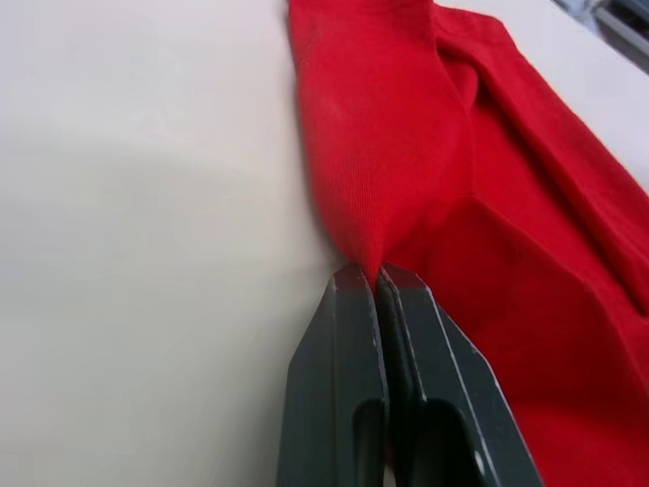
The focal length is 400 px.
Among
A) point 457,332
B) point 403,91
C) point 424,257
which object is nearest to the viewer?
point 457,332

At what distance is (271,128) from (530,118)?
0.127m

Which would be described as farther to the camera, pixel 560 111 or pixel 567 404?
pixel 560 111

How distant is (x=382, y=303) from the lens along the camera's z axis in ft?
0.246

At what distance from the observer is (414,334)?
0.064 metres

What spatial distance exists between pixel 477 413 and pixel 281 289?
54mm

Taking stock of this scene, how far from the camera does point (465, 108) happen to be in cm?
16.7

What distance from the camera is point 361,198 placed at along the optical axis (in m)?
0.095

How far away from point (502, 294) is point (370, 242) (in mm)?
36

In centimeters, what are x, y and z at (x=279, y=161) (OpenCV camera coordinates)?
(-1.3, -2.4, 12.1)

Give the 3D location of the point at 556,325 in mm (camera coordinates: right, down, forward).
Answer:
(52, 18, 89)

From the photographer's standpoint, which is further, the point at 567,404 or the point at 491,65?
the point at 491,65

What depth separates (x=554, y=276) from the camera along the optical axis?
9.8cm

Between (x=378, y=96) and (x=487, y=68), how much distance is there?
8.9cm

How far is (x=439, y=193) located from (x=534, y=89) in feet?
0.443

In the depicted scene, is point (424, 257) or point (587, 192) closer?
point (424, 257)

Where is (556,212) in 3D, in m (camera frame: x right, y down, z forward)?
(0.094, -0.012, 0.160)

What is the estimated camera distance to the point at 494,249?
10.4 centimetres

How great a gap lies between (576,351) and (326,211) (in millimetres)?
65

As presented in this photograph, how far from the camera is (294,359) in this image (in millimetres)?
65

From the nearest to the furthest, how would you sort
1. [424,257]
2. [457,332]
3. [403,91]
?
[457,332] → [424,257] → [403,91]

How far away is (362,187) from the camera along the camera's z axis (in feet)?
0.319

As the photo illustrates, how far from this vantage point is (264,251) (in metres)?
0.101
